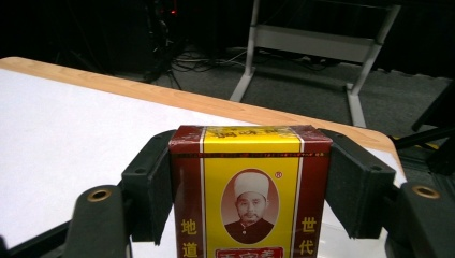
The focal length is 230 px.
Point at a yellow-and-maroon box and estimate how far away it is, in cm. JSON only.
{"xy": [250, 170], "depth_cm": 8.4}
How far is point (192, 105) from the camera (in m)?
0.42
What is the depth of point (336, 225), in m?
0.25
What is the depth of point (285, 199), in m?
0.09
